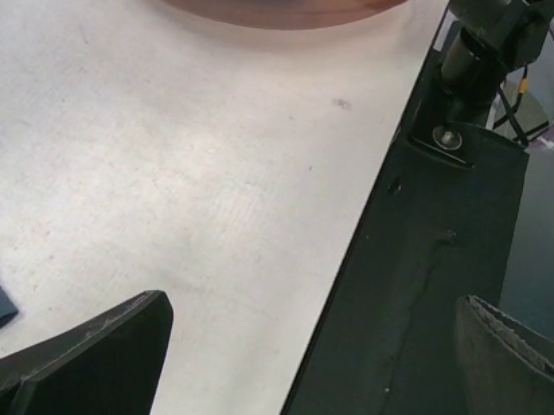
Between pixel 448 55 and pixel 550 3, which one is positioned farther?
pixel 448 55

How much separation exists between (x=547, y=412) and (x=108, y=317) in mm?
93

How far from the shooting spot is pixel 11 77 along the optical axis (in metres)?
0.472

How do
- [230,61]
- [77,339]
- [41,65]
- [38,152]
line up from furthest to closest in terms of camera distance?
1. [230,61]
2. [41,65]
3. [38,152]
4. [77,339]

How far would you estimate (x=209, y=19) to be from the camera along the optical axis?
1.798ft

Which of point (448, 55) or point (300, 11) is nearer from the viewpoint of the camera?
point (300, 11)

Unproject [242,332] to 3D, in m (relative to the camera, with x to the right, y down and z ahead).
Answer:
(-0.025, 0.091, 0.384)

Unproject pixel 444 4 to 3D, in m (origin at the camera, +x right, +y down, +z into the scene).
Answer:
(0.199, -0.241, 0.626)

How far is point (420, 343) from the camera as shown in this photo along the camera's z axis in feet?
1.306

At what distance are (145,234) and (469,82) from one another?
33.4cm

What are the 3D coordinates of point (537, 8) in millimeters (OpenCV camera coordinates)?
(206, -158, 409)

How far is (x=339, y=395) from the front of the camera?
36.9cm

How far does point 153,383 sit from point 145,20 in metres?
0.462

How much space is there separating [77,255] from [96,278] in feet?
0.076

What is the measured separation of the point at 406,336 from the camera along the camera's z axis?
399mm

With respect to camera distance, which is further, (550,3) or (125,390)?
(550,3)

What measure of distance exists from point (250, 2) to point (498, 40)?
0.213 metres

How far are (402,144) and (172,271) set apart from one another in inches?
9.71

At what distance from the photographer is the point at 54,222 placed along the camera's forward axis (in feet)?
1.340

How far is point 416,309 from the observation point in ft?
1.353

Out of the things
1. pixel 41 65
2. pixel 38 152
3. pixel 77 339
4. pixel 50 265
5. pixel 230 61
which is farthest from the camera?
pixel 230 61

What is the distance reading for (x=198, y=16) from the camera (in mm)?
546

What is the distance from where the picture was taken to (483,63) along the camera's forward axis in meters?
0.486
